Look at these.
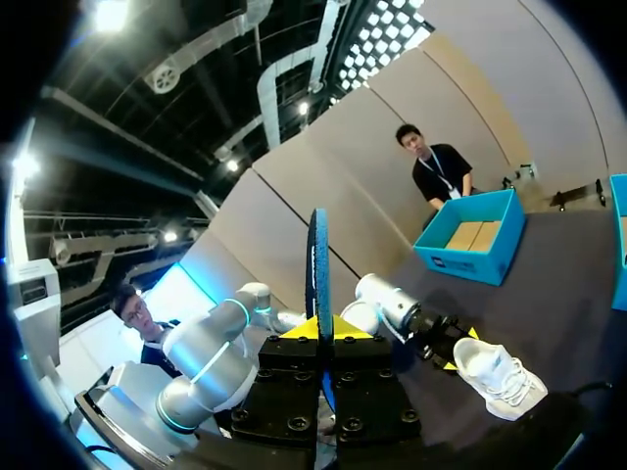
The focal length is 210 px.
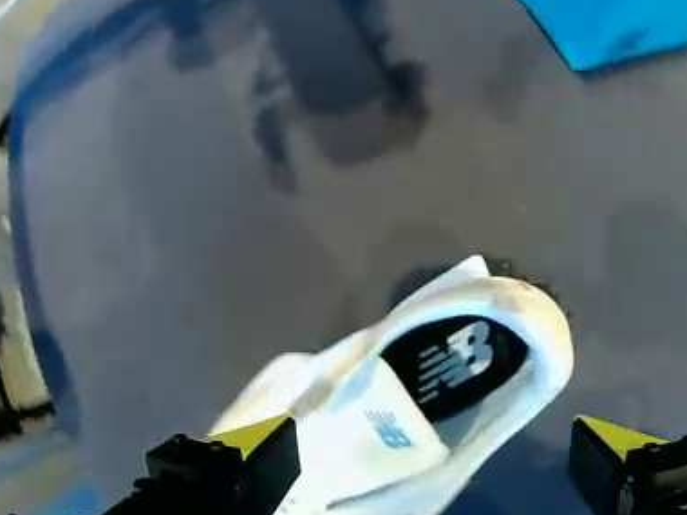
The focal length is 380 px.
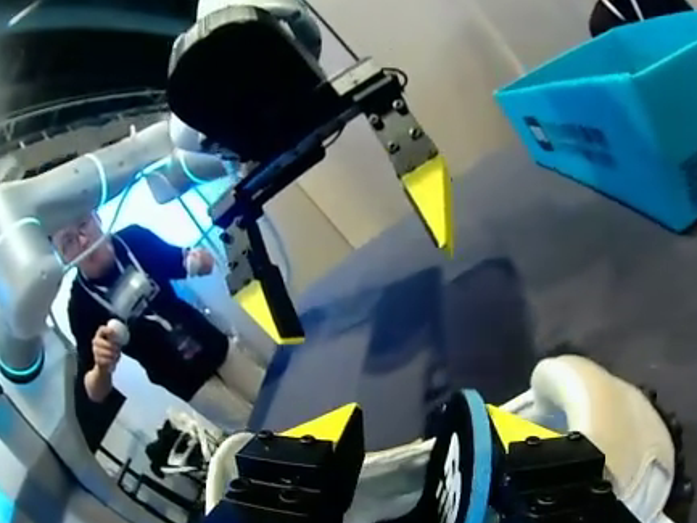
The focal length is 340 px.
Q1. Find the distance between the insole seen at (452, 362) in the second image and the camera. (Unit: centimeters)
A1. Approximately 21 centimetres.

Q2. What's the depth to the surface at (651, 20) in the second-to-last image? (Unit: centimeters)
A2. Approximately 16 centimetres.

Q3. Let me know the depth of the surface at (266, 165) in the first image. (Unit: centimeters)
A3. Approximately 160 centimetres.

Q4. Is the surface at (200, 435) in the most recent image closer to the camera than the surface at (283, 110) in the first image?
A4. Yes.

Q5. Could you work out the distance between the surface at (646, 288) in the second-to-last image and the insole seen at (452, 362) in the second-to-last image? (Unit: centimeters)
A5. Approximately 17 centimetres.

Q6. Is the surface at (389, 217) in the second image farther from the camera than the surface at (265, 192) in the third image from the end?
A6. No.

